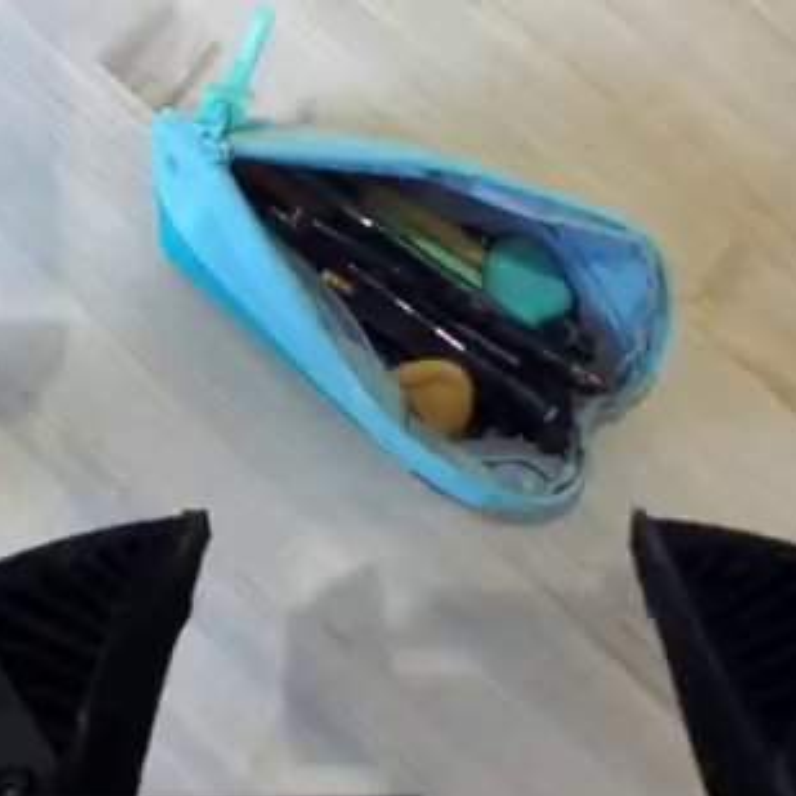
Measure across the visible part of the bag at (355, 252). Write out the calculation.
Actual size ~ 22.8 cm
Opposite edges: (152, 136), (625, 408)
Size in the image = sqrt((625 - 152)**2 + (408 - 136)**2) = 546 px
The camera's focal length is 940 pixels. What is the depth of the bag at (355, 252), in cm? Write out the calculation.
Distance from the camera = focal length * actual size / size in the image = 940 * 22.8 / 546 = 39.3 cm
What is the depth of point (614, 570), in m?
0.416
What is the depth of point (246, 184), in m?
0.383
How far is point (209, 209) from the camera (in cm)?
38.8
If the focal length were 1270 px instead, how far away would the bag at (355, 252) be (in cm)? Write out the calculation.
Distance from the camera = focal length * actual size / size in the image = 1270 * 22.8 / 546 = 53.0 cm
